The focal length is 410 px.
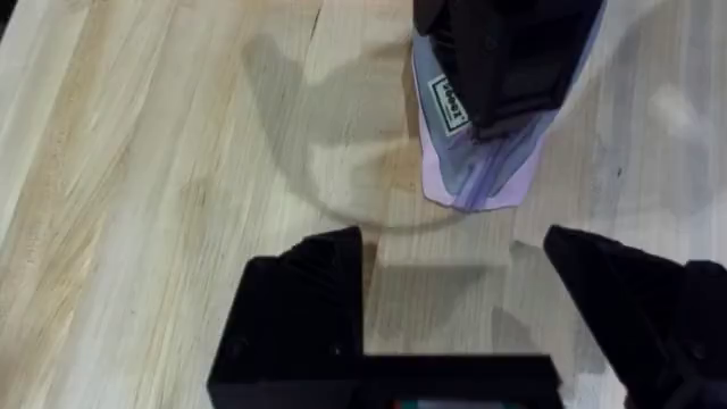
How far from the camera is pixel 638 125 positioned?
11.41 inches

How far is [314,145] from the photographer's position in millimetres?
327

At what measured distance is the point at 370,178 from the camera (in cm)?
31.3

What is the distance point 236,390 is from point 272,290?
0.036 meters

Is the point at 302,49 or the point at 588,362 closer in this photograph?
the point at 588,362

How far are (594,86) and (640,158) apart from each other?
0.061 m

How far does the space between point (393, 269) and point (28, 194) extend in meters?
0.325

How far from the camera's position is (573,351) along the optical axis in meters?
0.266

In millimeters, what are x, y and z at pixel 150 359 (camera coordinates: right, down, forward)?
(-158, 113, 311)

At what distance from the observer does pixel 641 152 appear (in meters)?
0.286

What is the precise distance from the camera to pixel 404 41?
13.13 inches

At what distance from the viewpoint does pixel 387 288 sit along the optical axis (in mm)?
294

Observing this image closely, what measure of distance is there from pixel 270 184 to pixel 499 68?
220mm

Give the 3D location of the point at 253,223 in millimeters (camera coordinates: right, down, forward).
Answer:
(-83, 11, 321)

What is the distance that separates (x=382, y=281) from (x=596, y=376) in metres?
0.148

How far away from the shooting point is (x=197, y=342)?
1.011ft

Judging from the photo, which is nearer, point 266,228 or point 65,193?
point 266,228

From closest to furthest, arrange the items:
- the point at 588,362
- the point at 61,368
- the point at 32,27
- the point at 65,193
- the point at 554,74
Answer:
the point at 554,74 < the point at 588,362 < the point at 61,368 < the point at 65,193 < the point at 32,27

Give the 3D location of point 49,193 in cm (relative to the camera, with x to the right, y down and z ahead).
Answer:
(-26.9, -1.3, 35.8)

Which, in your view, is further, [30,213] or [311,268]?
[30,213]

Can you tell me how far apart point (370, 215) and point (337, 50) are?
0.142 meters

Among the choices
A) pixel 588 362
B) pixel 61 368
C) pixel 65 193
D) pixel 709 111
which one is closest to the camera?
pixel 588 362

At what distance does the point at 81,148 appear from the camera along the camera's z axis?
36.3cm
